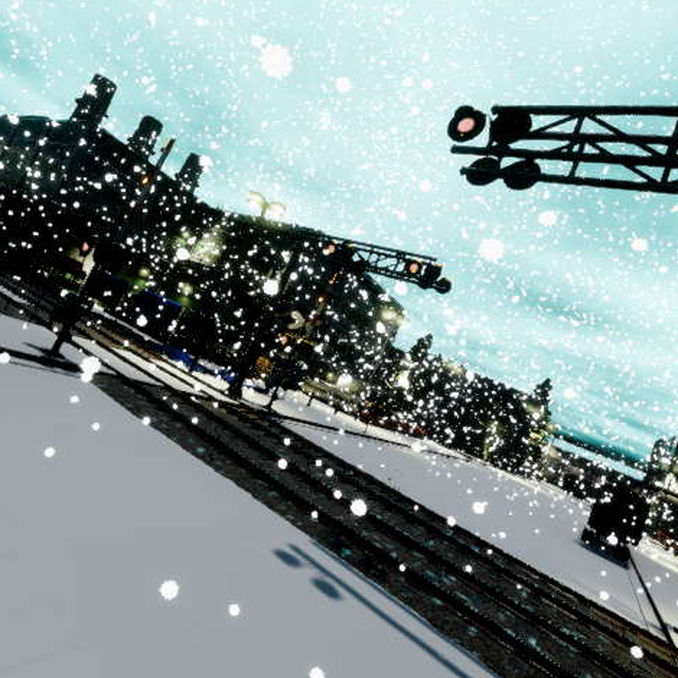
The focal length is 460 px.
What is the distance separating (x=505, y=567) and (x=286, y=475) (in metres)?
6.59

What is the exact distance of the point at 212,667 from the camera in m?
4.69

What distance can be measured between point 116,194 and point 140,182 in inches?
114

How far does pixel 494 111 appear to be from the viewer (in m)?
8.89

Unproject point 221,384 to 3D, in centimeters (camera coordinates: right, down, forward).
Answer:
(-636, 233, 2437)

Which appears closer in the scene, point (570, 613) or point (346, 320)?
point (570, 613)

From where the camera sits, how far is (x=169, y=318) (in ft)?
85.0

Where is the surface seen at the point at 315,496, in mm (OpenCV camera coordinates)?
(-677, 3922, 12078)

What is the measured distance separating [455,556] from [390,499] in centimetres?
337

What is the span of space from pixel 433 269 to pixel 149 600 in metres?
15.5

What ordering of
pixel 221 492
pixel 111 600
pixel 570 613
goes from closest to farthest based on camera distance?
pixel 111 600
pixel 221 492
pixel 570 613

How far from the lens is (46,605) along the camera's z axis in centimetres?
435

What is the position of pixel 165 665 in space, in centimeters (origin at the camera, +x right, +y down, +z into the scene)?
(-162, 296, 439)

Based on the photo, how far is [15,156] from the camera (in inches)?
1724

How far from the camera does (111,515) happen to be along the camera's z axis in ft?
21.3

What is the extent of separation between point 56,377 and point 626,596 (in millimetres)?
20722

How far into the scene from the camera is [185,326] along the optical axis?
3547cm

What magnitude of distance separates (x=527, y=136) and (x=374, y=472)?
15.3 metres

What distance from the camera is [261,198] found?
23242 millimetres

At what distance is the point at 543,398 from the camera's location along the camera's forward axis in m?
81.9

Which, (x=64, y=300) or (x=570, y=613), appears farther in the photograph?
(x=64, y=300)

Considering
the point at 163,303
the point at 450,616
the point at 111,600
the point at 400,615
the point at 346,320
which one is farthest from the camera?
the point at 346,320

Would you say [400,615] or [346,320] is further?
[346,320]
